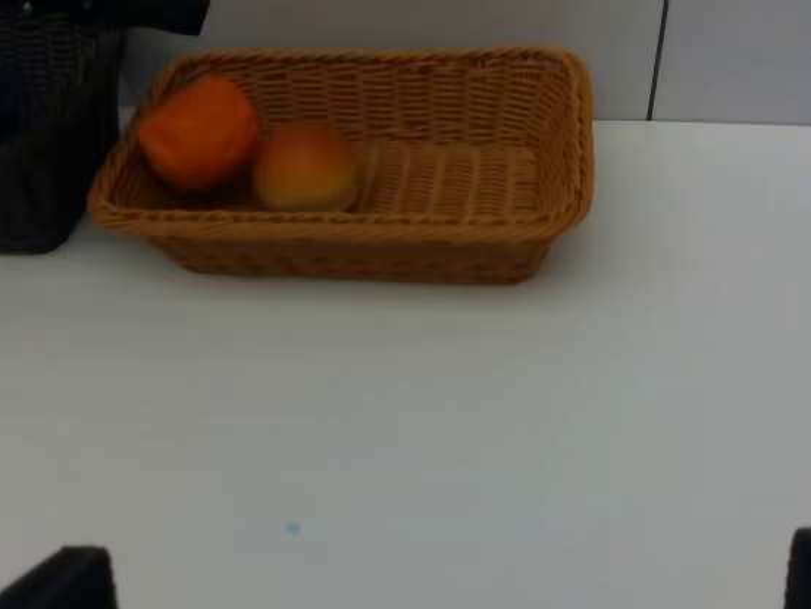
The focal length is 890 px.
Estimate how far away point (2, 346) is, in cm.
54.4
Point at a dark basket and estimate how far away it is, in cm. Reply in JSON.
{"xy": [18, 194], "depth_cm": 55.8}
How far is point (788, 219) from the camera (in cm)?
59.9
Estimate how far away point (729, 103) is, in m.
0.667
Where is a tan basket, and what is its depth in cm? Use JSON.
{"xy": [472, 139], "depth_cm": 66.1}
